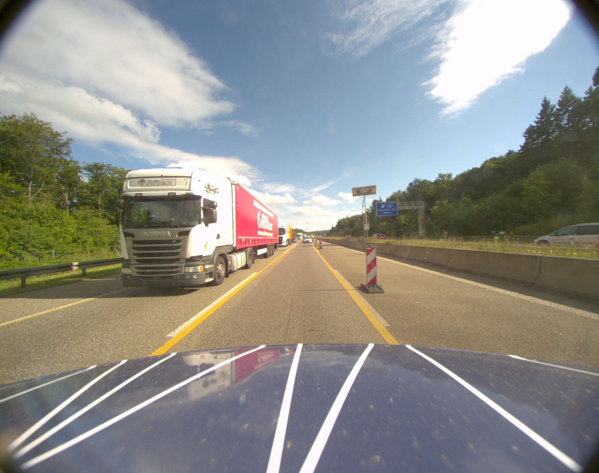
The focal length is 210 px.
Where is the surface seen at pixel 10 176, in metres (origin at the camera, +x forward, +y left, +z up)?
(31.38, 43.21, 9.33)

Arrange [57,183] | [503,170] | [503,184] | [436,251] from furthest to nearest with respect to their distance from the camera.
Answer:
[503,170] → [503,184] → [57,183] → [436,251]

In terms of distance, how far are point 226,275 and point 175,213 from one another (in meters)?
3.05

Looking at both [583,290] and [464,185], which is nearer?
[583,290]

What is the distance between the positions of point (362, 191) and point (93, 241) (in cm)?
2694

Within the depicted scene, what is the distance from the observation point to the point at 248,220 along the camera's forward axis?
34.2 ft

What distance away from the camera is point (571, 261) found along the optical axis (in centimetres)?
533

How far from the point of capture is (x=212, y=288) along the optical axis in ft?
21.8

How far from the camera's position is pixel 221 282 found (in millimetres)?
7199

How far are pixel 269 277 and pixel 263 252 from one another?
540cm

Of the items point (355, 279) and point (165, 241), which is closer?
point (165, 241)

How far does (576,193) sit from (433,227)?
23997 mm

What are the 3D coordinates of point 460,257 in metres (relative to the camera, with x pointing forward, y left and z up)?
(8.61, -6.53, -0.75)

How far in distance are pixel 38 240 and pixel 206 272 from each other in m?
16.9

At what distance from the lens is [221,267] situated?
730 cm

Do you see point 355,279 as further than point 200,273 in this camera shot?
Yes

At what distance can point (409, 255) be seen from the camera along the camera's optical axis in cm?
1277

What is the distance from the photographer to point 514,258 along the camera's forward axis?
21.1 ft

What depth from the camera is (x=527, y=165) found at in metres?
54.8

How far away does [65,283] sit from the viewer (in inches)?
337

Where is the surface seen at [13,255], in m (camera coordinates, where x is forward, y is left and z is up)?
(12.79, 17.46, -1.03)

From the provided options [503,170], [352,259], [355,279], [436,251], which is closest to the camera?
[355,279]

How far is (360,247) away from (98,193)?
6545 cm
